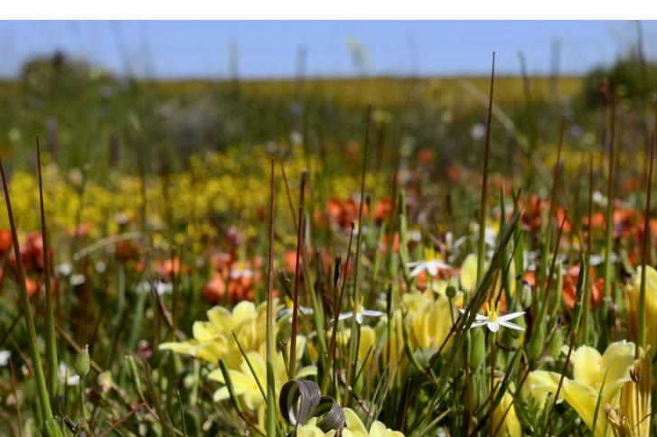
Q: How far back from the lens is the white daisy flower located at (497, 319)? Reply in plain English.
A: 0.678 metres or so.
